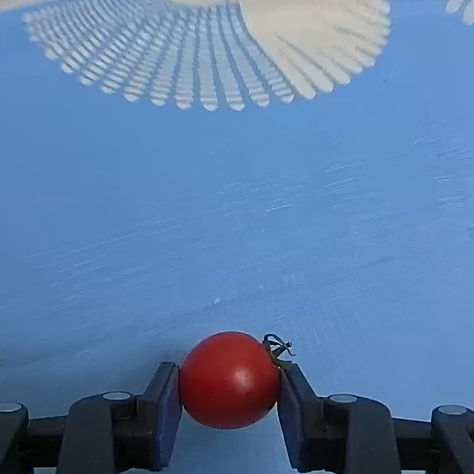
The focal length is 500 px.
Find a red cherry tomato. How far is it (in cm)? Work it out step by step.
Pixel: (230, 378)
Opposite edges: (210, 337), (246, 426)
Size in the image = sqrt((246 - 210)^2 + (426 - 337)^2) = 96 px
Physical size ≈ 2.8 cm
Distance from the camera = focal length * physical size / size in the image = 500 * 2.8 / 96 = 14.6 cm
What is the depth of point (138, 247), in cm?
23.5
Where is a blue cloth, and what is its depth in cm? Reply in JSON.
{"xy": [314, 222], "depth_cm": 24.7}
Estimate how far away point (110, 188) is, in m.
0.251
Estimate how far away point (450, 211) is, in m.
0.254
